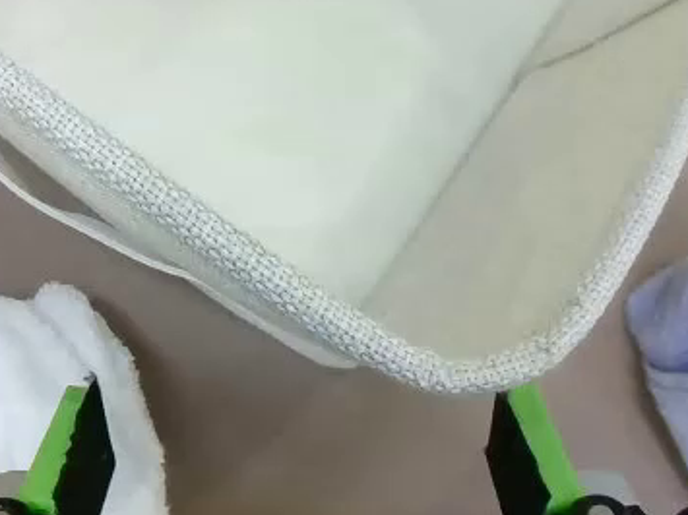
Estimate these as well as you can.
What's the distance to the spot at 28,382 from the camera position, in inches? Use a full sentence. The spot at 28,382 has a depth from the camera of 6.9 in.
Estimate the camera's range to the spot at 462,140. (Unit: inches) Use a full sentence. Relative to the camera, the spot at 462,140 sits at a depth of 10.6 in.
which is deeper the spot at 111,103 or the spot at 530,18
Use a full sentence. From the camera's viewpoint, the farther of the spot at 111,103 and the spot at 530,18 is the spot at 530,18.
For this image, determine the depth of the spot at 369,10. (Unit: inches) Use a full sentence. From where the picture was taken, the spot at 369,10 is about 10.5 in away.
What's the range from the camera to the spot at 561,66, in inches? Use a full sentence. In this image, the depth of the spot at 561,66 is roughly 9.4 in.
